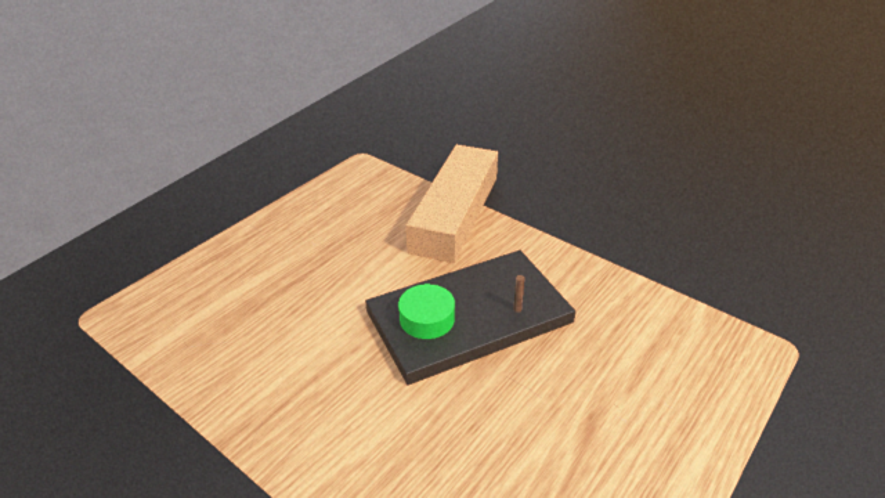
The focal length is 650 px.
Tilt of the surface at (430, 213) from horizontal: 0°
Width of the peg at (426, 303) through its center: 0.037 meters
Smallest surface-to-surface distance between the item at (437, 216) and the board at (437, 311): 0.018 meters
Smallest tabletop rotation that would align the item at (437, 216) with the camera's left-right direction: 71°
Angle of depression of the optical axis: 39°
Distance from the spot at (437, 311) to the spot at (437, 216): 0.100 meters
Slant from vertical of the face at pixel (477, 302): 90°
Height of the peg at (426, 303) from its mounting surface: 0.014 meters
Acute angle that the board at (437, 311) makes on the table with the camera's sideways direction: 26°
